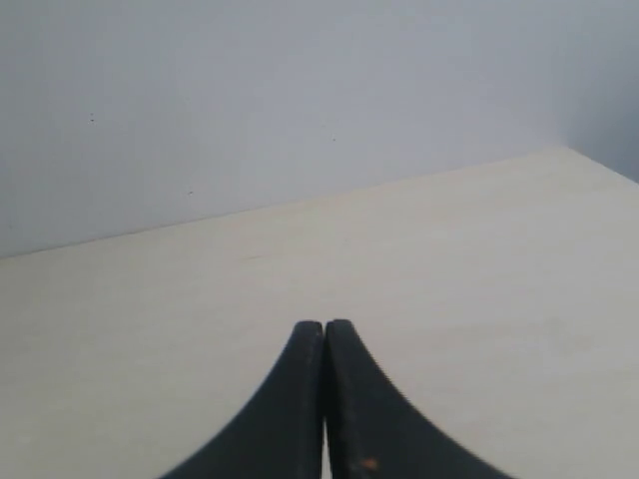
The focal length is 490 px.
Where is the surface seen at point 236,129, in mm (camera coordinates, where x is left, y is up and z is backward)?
(106, 117, -636)

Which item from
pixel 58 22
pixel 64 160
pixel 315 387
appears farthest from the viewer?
pixel 64 160

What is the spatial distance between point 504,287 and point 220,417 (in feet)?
0.898

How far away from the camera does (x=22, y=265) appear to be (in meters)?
0.646

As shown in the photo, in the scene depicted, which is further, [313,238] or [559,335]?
[313,238]

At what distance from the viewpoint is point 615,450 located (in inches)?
11.98

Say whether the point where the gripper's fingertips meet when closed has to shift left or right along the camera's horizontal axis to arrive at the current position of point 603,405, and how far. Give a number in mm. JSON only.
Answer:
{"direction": "right", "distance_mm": 190}

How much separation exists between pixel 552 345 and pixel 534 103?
0.388 m

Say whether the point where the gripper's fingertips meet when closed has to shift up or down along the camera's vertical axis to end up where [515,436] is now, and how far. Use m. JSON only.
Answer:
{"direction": "down", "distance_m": 0.108}

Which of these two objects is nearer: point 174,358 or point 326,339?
point 326,339

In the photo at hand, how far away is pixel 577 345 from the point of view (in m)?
0.383

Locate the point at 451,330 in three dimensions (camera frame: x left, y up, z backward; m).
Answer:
(-0.113, -0.094, -0.417)

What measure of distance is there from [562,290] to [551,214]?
0.144 meters

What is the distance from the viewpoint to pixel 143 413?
0.391 meters

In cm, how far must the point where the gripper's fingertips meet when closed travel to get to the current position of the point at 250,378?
30.7

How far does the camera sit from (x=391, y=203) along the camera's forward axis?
0.643 metres

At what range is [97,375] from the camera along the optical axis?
438 mm

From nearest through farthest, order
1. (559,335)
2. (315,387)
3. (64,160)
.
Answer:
(315,387)
(559,335)
(64,160)

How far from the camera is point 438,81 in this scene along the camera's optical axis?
0.634 metres

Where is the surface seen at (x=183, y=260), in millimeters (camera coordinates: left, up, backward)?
(162, -50, -594)

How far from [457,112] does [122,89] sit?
0.426 m

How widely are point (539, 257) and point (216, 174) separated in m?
0.407

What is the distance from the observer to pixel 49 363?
0.461 metres

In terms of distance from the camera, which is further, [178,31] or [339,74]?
[339,74]

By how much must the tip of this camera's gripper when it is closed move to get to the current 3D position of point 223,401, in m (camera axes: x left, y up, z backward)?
(0.076, -0.110, -0.269)

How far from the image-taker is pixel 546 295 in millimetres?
438

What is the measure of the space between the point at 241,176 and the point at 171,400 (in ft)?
1.108
